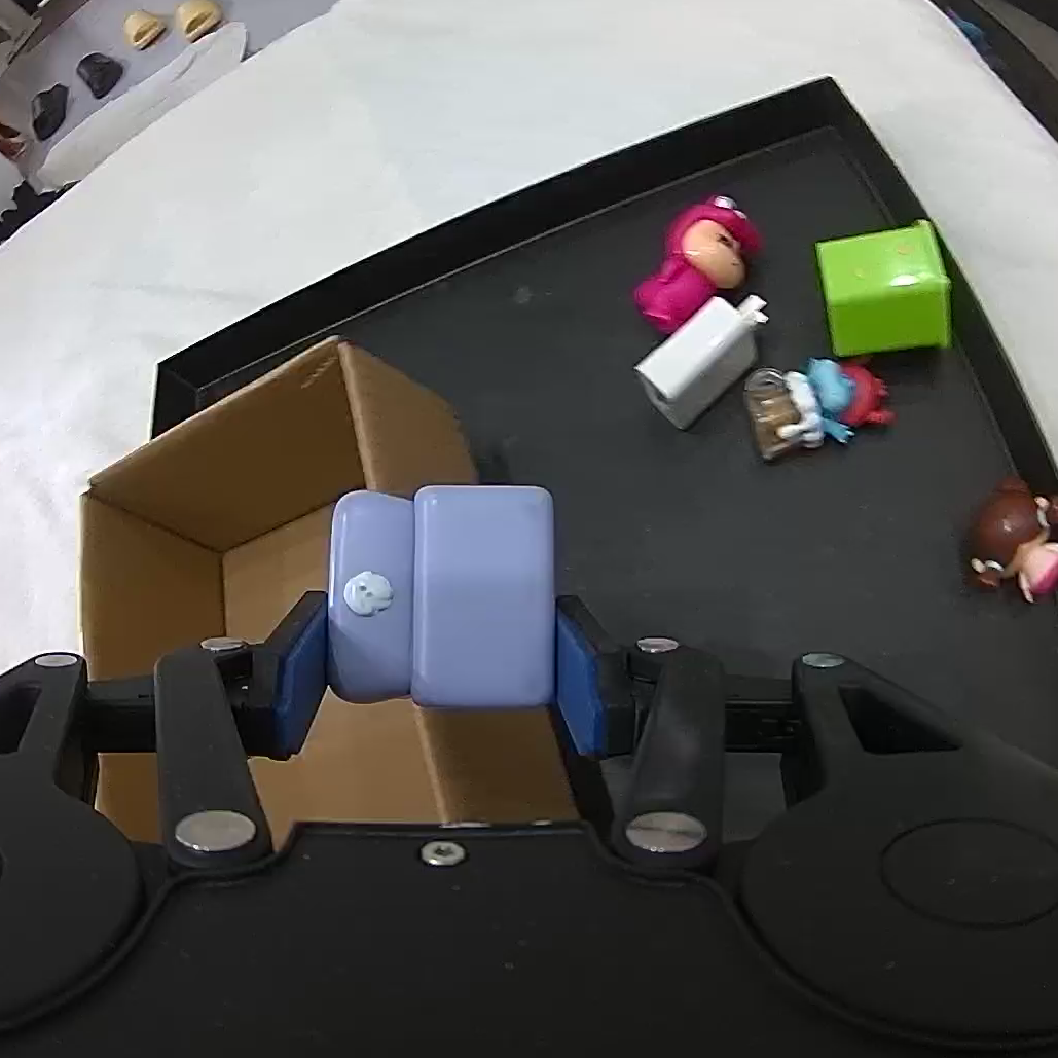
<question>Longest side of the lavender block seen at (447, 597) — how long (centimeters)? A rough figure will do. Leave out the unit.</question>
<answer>4</answer>
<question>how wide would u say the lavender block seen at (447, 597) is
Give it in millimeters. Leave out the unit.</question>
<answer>22</answer>
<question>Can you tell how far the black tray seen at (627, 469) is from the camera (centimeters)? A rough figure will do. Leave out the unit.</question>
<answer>29</answer>
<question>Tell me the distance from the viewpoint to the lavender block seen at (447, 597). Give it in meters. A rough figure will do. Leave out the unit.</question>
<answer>0.12</answer>
